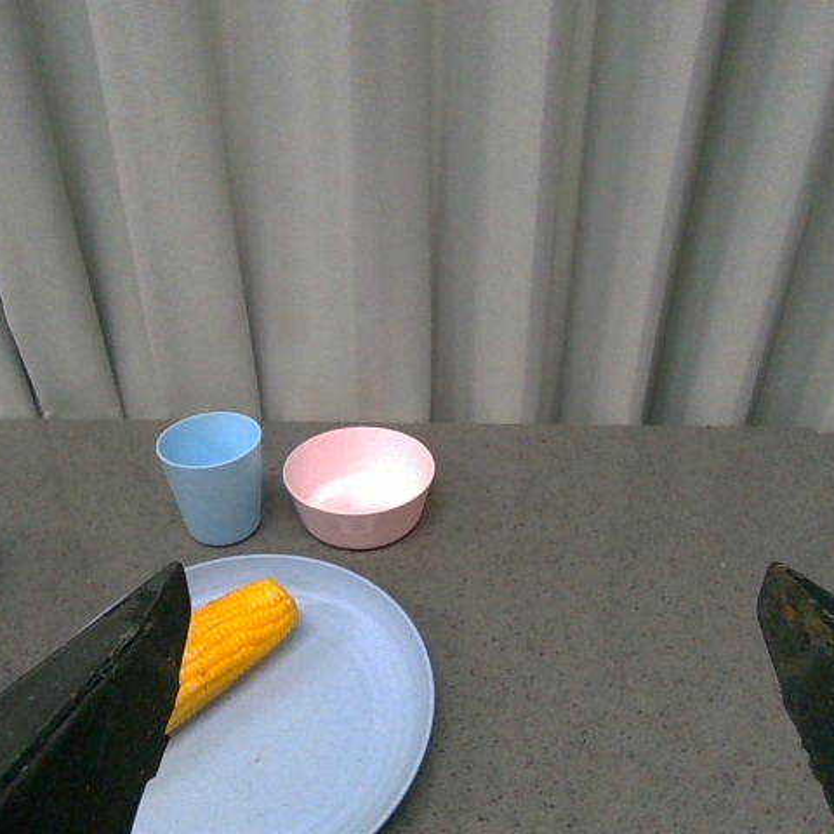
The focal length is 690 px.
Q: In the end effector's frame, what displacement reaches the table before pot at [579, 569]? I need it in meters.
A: Right 0.121 m / down 0.278 m / forward 0.314 m.
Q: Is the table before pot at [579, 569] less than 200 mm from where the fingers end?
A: No.
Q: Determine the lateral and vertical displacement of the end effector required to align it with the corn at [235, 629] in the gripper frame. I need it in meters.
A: Left 0.108 m / down 0.237 m.
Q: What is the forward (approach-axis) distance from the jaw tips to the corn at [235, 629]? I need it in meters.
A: 0.214 m.
